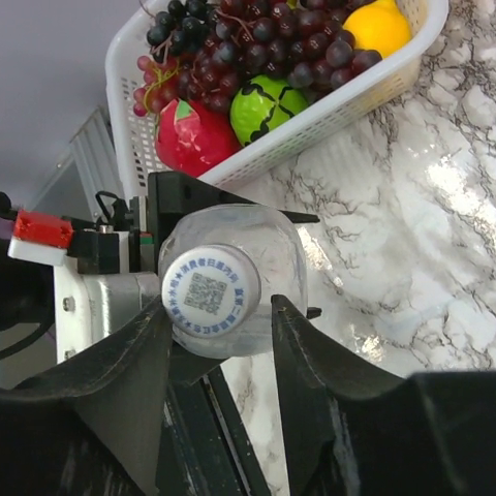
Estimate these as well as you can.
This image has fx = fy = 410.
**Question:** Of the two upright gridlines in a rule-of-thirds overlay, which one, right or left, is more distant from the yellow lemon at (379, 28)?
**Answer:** left

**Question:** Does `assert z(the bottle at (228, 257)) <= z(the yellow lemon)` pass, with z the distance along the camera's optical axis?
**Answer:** yes

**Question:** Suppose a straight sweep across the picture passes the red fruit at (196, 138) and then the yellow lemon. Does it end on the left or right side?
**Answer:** right

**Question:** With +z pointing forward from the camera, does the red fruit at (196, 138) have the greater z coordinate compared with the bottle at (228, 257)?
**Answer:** yes

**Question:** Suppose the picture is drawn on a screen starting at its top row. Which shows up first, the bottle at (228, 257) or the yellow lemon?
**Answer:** the yellow lemon

